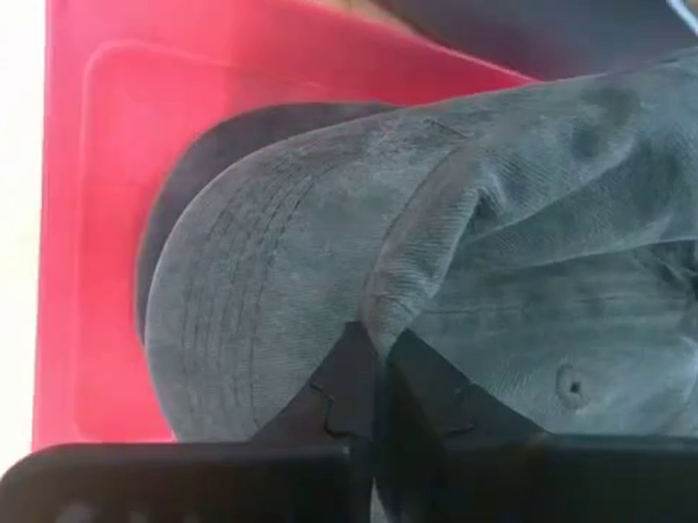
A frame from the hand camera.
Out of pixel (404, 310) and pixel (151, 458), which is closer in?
pixel (151, 458)
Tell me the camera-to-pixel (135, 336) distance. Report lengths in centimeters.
19.9 centimetres
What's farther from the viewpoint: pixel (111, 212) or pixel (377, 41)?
pixel (377, 41)
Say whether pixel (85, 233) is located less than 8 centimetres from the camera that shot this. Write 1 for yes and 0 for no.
0
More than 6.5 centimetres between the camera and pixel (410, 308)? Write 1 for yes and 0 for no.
1
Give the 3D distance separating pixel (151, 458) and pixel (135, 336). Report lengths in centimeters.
18.3 centimetres
